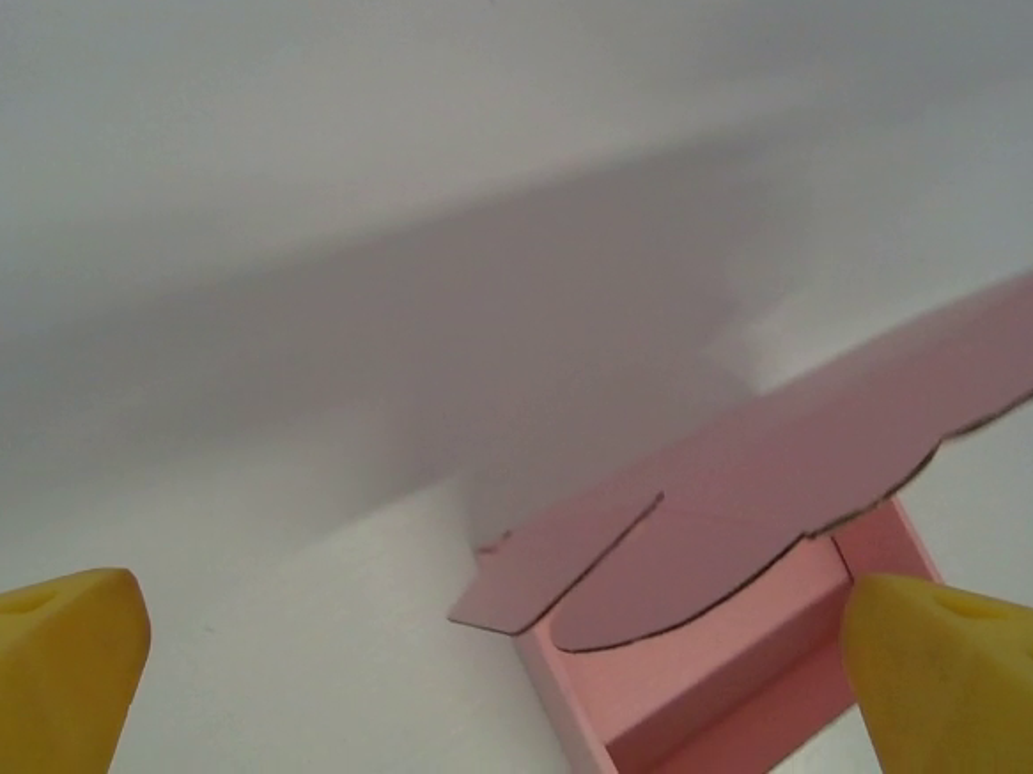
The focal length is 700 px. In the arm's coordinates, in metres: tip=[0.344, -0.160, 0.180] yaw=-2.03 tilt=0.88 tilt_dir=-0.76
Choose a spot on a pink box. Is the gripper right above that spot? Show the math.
Pink box: pixel (725, 693)
Where the gripper would land: (347, 614)
Gap right in the image ≈ 0.148 m
Gap up in the image ≈ -0.028 m
Image right, in the arm's axes = (cos(yaw), sin(yaw)) = (cos(-2.03), sin(-2.03)) = (-0.443, -0.896)
Image up, in the arm's axes = (-sin(yaw), cos(yaw)) = (0.896, -0.443)
Move = gap right × image right + gap up × image up = 0.148 × (-0.443, -0.896) + (-0.028) × (0.896, -0.443) = (-0.091, -0.120) m
Target = tip + move = (0.344, -0.160) + (-0.091, -0.120) = (0.253, -0.280) m
Distance to move = √((-0.091)² + (-0.120)²) = 0.151 m
Lined up (within 0.02 m)? 0.151 ≥ 0.02, so no
